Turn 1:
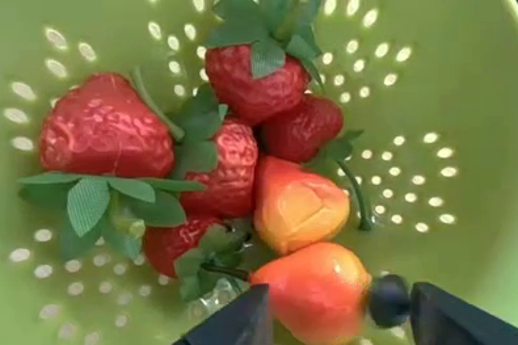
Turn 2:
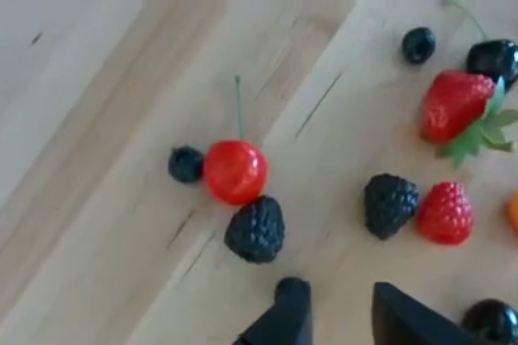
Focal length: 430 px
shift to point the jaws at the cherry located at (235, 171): Left by 39 mm, then up by 21 mm.
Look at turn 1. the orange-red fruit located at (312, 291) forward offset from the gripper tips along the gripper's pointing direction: 12 mm.
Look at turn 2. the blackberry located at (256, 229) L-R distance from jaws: Left by 31 mm.
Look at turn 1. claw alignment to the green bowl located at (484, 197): Right by 44 mm, then up by 20 mm.
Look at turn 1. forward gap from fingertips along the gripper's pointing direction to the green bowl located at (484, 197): 32 mm.
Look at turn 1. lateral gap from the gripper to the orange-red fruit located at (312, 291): Left by 10 mm.
